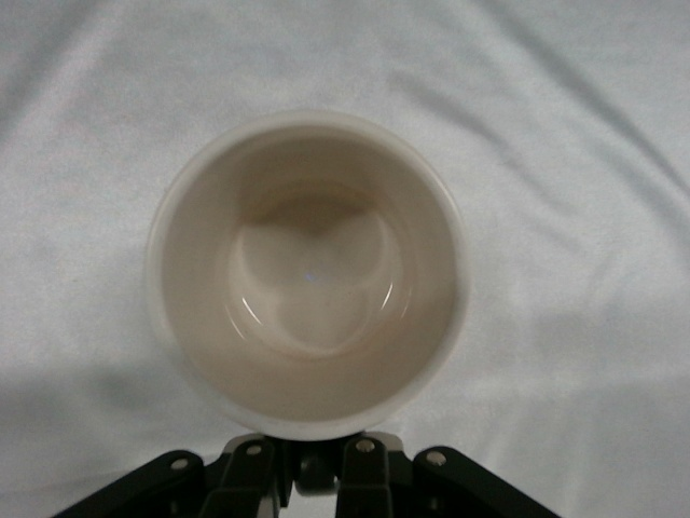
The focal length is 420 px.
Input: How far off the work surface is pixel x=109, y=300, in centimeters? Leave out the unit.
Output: 0.0
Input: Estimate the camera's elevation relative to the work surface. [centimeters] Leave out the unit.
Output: 22.7
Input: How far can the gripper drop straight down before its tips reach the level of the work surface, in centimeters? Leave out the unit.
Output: 5.7
